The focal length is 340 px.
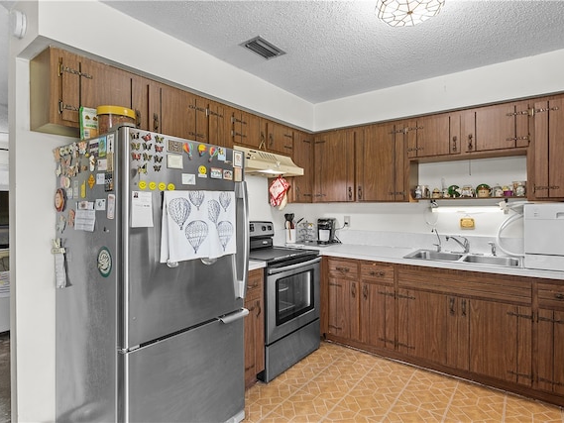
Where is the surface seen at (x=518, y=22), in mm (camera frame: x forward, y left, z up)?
(2133, -1553, 1240)

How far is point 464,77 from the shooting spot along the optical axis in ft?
9.50

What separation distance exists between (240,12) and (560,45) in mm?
2354

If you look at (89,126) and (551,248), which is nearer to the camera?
(89,126)

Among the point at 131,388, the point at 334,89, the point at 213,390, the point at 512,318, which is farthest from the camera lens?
the point at 334,89

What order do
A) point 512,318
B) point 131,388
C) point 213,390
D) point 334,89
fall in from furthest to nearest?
point 334,89 > point 512,318 > point 213,390 > point 131,388

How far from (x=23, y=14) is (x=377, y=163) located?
2.92m

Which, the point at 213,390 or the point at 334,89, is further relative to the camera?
the point at 334,89

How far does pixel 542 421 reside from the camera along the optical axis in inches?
82.9

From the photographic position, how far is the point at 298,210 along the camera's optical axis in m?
4.18

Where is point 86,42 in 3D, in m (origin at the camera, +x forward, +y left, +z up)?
(1.97, 1.12, 0.97)

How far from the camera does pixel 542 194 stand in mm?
2566

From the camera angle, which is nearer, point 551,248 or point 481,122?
point 551,248

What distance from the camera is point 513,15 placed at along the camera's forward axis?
6.74ft

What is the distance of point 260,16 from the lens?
2.13 meters

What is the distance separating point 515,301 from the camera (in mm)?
2403

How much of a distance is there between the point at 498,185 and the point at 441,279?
1.07m

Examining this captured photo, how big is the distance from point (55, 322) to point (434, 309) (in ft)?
8.98

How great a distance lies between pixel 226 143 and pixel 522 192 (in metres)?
2.55

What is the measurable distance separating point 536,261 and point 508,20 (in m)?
1.69

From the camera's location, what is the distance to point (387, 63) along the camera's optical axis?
2801mm

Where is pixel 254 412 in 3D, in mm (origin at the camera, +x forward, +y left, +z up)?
(2299, 186, -1372)

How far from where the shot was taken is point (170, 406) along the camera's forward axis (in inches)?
71.4
